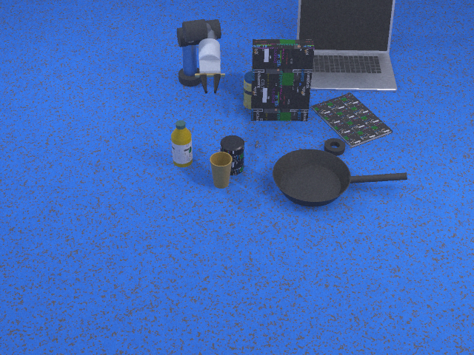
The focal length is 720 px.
Would you say the laptop at x=349, y=44 or the bottle at x=181, y=145 is farther from the camera? Answer in JSON. -> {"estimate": "laptop"}
Which one is less deep in the scene, the spot at pixel x=302, y=172 or the spot at pixel x=124, y=24? Answer in JSON. -> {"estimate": "spot at pixel x=302, y=172"}
What depth would a depth sensor at the camera report for the pan at x=318, y=177, in centimeters? Answer in JSON. -> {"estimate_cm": 226}
what is distance of the can at x=235, y=151 to the camera
(in centimeters) Answer in JSON. -> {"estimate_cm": 220}
What's the depth to the spot at pixel x=368, y=80, in centimeters? Answer in JSON. -> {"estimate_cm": 264}
Looking at this photo, is the spot at pixel x=254, y=64 or the spot at pixel x=362, y=43 farther from where the picture was taken? Answer in JSON. -> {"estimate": "spot at pixel x=362, y=43"}
how far is the bottle at x=181, y=145 from the laptop at x=349, y=44 in real life
(in centimeters) Answer in JSON. -> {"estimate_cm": 89}
i need the depth for the spot at pixel x=67, y=117
(in centimeters) Answer in JSON. -> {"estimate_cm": 248}
